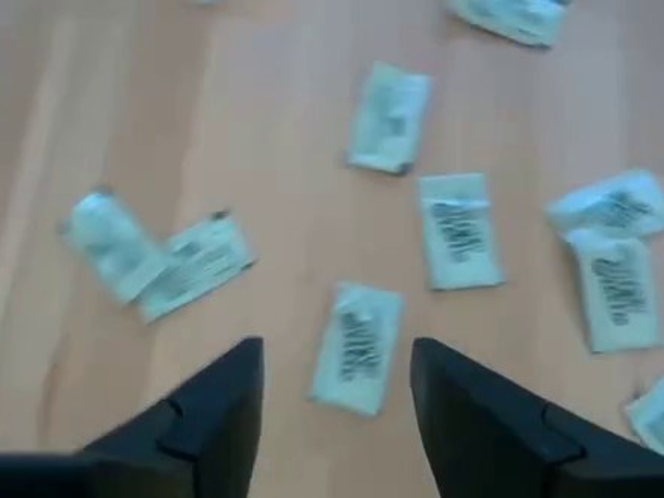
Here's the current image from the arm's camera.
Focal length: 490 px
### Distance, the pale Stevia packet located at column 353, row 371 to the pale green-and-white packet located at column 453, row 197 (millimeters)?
106 mm

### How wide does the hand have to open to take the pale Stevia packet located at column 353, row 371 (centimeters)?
3.5 cm

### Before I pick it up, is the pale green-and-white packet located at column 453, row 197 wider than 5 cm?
no

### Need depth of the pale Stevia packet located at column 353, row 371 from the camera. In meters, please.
0.241 m

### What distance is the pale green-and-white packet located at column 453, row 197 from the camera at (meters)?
0.259 m

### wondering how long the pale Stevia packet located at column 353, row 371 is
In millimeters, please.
60 mm

